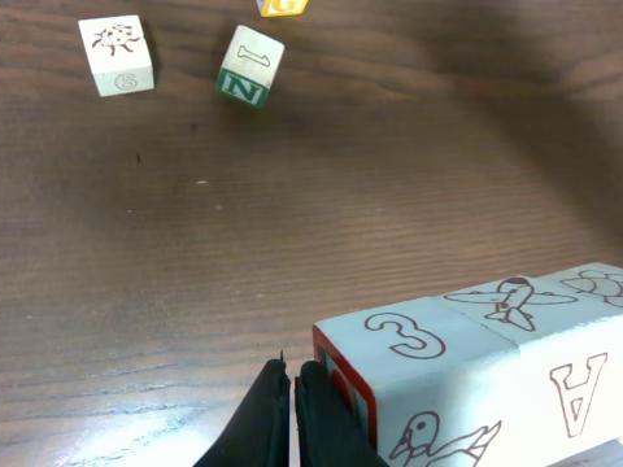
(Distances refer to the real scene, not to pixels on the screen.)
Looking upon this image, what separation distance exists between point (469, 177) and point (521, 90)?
0.309 ft

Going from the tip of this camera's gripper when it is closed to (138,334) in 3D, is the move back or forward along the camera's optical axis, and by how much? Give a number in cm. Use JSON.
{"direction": "forward", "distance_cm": 13.2}

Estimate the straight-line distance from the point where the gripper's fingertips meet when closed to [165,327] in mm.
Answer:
158

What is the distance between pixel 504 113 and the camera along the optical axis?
0.332 m

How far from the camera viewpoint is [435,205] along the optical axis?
0.983 feet

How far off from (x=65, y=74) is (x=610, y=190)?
16.22 inches

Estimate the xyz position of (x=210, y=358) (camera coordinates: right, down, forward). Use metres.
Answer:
(-0.057, 0.071, 0.237)

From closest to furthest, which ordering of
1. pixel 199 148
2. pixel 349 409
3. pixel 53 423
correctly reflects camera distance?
1. pixel 349 409
2. pixel 53 423
3. pixel 199 148

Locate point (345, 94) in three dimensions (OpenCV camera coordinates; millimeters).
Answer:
(23, -95, 289)

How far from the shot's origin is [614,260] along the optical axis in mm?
348

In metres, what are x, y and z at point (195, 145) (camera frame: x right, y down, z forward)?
(-0.070, -0.053, 0.251)

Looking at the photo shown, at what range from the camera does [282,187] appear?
265 millimetres

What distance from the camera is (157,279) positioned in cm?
23.4

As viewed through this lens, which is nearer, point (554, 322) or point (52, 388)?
point (554, 322)

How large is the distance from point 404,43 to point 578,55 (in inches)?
6.76

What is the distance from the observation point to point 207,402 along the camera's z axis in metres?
0.233

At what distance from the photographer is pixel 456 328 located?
0.093 metres

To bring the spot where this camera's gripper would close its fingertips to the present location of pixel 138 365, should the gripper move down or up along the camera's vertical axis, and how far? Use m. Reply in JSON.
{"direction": "down", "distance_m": 0.038}

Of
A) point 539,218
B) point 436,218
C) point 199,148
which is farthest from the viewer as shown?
point 539,218

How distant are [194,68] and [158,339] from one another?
0.537 ft

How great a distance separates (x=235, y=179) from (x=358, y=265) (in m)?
0.095

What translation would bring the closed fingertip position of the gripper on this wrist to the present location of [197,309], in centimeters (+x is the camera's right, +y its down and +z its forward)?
(-6.1, 0.9, 14.4)

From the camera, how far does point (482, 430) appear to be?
0.086 meters

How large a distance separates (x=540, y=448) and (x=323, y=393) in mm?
55

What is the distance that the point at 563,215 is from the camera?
1.105 feet

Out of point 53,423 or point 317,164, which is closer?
point 53,423

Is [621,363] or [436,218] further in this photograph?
[436,218]
